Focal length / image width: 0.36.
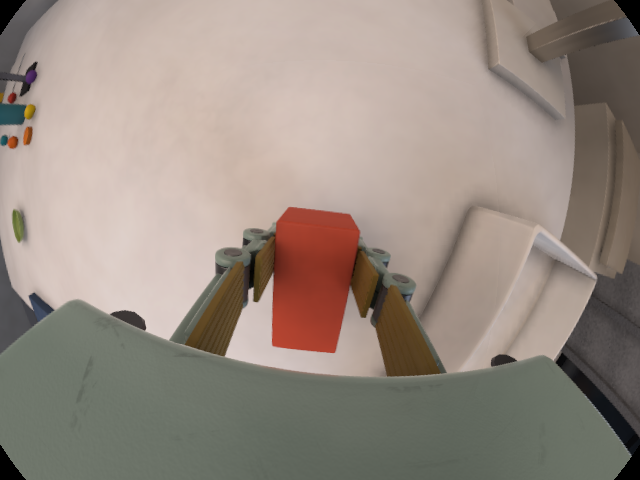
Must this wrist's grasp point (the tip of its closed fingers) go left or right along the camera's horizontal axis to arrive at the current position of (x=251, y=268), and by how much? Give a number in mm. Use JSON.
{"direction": "left", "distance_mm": 40}

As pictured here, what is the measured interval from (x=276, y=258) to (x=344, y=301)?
63 millimetres

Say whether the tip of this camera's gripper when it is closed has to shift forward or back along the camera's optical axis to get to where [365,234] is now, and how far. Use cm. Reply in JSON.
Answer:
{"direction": "forward", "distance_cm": 8.9}

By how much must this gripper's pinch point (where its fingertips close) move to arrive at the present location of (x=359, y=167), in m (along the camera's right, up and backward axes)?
(0.052, 0.099, -0.066)

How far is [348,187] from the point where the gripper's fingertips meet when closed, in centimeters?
11.1

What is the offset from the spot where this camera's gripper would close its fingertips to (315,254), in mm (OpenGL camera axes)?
(1, 1, 35)

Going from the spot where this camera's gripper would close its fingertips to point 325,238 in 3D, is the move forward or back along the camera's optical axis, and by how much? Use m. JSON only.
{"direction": "back", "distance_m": 0.039}

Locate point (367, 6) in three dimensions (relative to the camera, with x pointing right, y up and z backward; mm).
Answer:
(67, 330, -197)

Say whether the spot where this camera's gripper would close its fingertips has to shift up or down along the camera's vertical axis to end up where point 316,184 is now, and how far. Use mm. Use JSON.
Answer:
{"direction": "up", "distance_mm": 78}

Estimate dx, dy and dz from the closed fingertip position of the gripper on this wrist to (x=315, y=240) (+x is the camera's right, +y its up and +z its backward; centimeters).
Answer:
(0.1, 1.1, 3.9)

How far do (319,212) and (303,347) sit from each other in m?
0.124

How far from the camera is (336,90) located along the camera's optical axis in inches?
9.38

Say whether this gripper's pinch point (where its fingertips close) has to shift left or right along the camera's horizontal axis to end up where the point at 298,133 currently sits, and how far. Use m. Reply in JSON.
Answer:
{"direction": "left", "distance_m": 0.021}

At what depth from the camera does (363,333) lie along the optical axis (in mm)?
332

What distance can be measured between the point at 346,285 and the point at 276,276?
0.054 m

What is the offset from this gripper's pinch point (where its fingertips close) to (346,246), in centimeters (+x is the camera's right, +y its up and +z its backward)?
(2.3, 0.7, 3.7)

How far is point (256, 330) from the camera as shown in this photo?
328 mm

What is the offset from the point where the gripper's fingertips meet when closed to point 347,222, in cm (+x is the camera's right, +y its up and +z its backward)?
(2.6, 2.5, 2.2)

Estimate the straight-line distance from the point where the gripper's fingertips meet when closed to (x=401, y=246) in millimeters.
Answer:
147

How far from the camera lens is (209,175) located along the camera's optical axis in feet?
0.867
